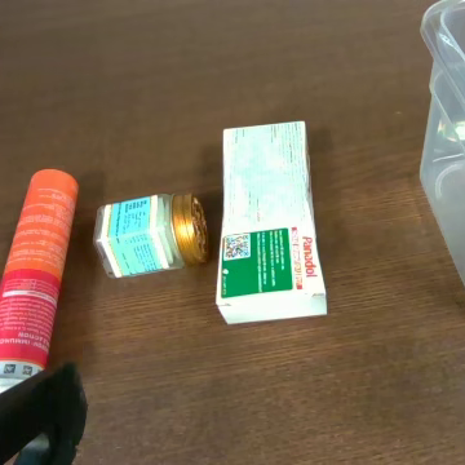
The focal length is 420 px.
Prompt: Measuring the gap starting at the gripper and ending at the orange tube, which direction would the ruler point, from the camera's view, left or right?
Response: Left.

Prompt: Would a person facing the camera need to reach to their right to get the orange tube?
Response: Yes.

